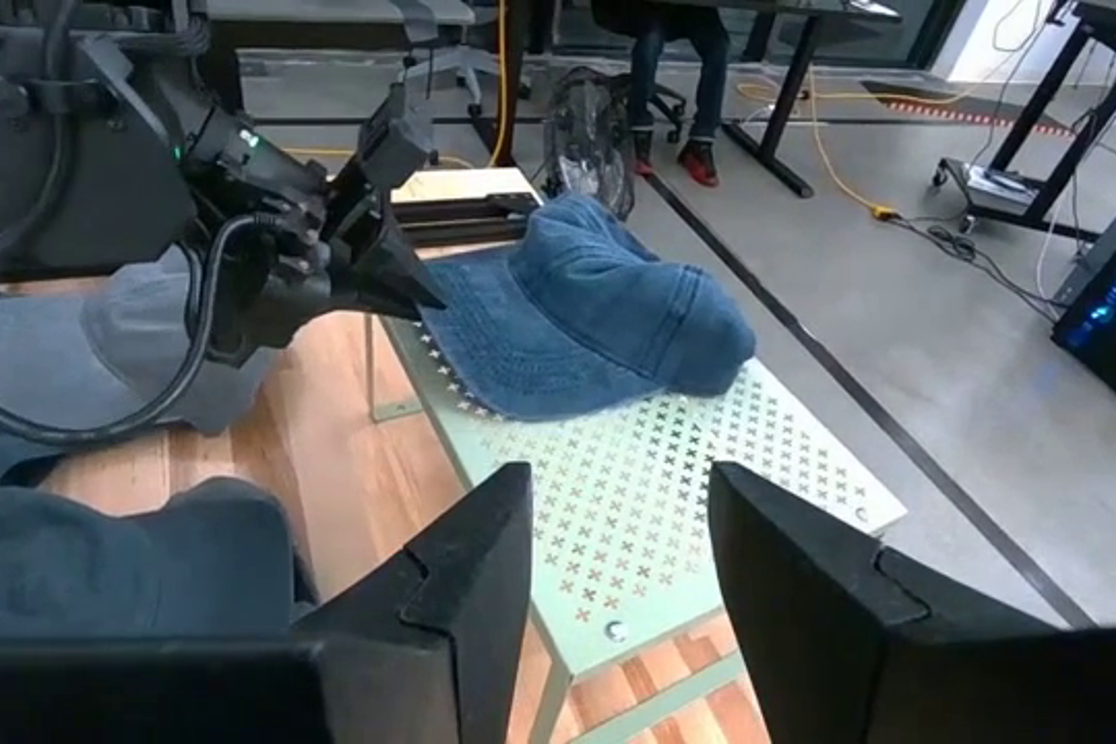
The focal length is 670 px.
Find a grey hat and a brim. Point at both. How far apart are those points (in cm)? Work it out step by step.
Grey hat: pixel (69, 354), depth ≈ 49.9 cm
Brim: pixel (538, 379), depth ≈ 40.3 cm
Difference across the image ≈ 35.9 cm
Depth difference = 49.9 - 40.3 = 9.6 cm
Straight-line distance = √(difference across the image² + depth difference²) = √(35.9² + 9.6²) = 37.2 cm
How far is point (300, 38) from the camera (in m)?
0.94
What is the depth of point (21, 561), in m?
0.36
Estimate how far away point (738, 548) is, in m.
0.09
